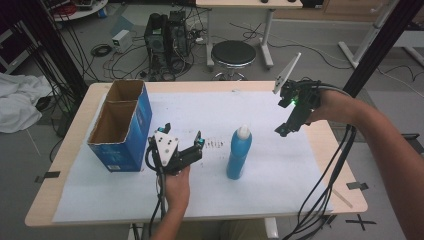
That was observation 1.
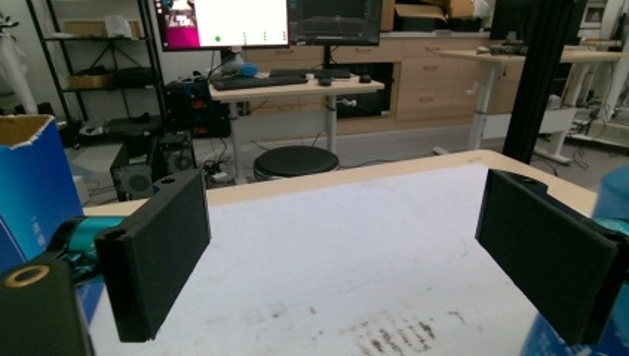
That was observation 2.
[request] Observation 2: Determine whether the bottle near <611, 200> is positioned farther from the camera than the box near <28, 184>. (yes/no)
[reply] No.
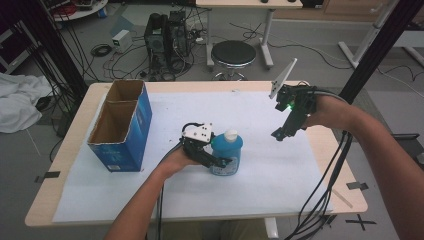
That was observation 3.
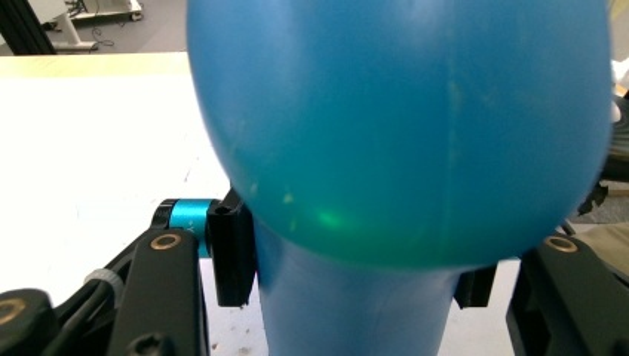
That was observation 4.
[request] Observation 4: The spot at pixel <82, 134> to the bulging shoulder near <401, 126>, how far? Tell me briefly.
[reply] Somewhere around 32 cm.
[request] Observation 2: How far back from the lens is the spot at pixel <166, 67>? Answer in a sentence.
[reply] It's 264 cm away.
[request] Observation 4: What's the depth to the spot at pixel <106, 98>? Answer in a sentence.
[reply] I'd say 33 cm.
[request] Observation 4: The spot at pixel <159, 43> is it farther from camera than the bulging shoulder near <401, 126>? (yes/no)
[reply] Yes.
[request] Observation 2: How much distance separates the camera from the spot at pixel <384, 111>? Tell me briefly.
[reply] Estimated at 276 cm.
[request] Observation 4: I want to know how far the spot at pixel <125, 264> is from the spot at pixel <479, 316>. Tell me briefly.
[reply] Best guess: 17 cm.
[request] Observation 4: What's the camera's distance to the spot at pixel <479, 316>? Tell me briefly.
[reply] Close to 17 cm.
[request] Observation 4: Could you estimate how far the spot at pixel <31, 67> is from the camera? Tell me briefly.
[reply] Approximately 40 cm.
